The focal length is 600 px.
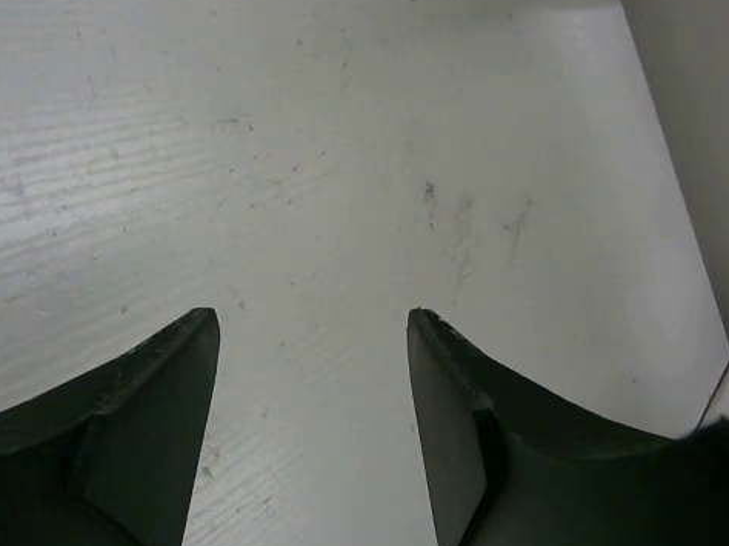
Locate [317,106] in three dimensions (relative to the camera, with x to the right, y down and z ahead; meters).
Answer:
(-0.021, -0.073, 0.260)

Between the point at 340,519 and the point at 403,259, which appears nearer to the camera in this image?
the point at 340,519

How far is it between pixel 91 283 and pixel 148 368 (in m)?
0.091

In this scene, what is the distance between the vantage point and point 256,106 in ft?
0.772

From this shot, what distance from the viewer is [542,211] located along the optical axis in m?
0.386

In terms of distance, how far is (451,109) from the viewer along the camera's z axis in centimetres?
33.2

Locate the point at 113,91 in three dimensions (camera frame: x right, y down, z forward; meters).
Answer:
(-0.084, -0.060, 0.193)

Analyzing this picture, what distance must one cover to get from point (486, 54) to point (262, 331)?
0.799ft

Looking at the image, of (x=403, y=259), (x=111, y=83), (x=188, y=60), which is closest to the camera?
(x=111, y=83)

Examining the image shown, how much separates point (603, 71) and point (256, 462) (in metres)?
0.440

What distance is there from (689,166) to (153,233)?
0.590 metres

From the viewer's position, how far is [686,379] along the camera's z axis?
51.9 centimetres

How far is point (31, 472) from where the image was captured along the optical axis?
5.9 centimetres

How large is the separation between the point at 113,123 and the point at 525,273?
0.820 ft

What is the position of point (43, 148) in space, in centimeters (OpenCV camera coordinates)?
(-9.7, -3.8, 17.4)

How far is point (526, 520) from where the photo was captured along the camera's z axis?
0.063 m

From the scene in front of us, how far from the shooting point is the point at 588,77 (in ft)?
1.564

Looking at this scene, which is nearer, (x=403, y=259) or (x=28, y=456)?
(x=28, y=456)

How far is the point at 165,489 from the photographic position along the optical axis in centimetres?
10.6

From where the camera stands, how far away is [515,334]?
0.343 meters

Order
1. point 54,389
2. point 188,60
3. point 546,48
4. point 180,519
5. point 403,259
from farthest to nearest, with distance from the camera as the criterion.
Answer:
point 546,48
point 403,259
point 188,60
point 180,519
point 54,389

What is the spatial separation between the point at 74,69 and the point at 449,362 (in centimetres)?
15.6
